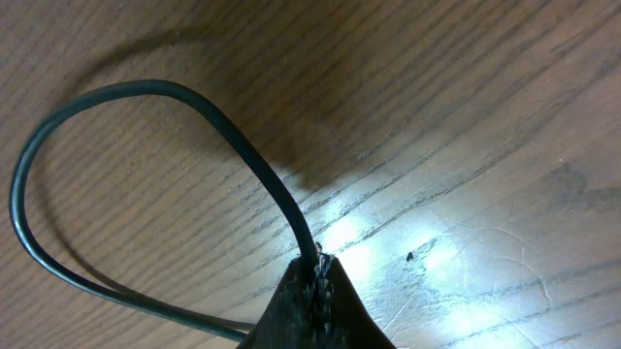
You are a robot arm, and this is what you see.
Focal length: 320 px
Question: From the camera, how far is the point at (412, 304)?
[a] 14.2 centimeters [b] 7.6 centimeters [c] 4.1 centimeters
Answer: a

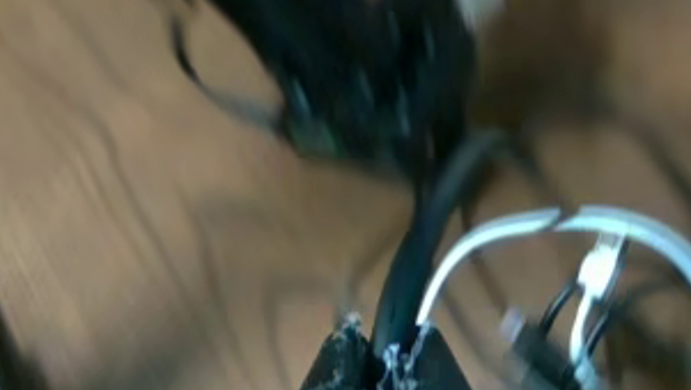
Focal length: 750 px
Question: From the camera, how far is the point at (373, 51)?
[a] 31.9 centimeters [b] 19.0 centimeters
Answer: a

